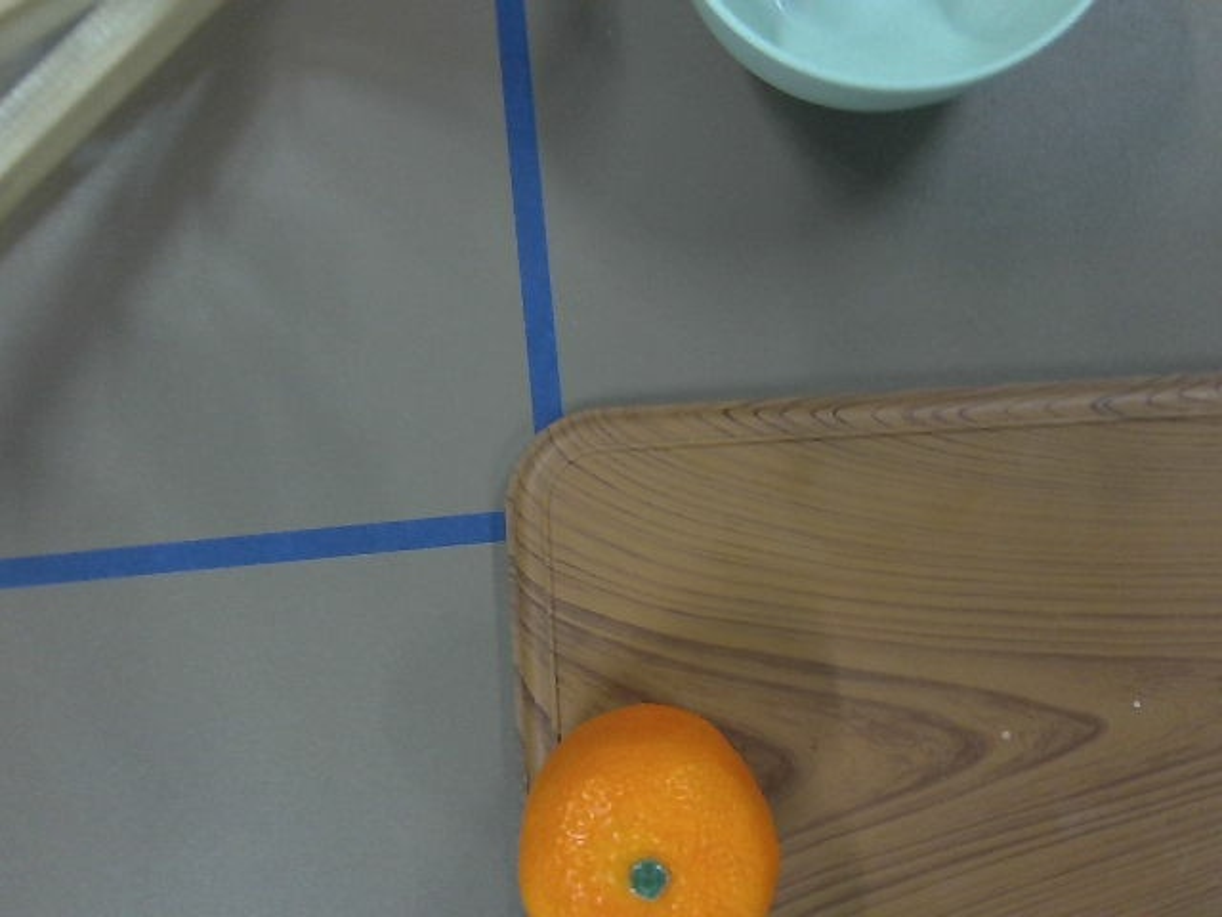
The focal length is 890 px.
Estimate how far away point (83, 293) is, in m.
0.296
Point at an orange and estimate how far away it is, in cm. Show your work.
Location: (646, 822)
Edges: (526, 810), (770, 810)
Size in pixels = 770 − 526 = 244 px
Real size ≈ 6.5 cm
Depth = focal length × real size / size in pixels = 890 × 6.5 / 244 = 23.7 cm
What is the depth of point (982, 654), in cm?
27.4
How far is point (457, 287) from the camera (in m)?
0.293
